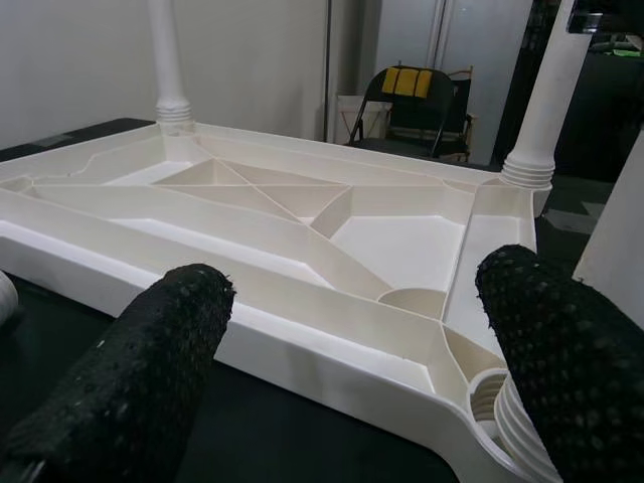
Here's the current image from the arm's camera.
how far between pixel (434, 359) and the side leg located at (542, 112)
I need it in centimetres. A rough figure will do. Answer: ~35 centimetres
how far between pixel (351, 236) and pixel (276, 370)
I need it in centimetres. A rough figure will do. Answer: ~17 centimetres
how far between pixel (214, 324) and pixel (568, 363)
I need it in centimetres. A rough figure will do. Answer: ~7 centimetres
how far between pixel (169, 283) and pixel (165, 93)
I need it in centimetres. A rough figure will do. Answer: ~54 centimetres
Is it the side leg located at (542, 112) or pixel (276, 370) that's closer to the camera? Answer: pixel (276, 370)
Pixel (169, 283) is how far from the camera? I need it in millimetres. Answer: ~81 millimetres
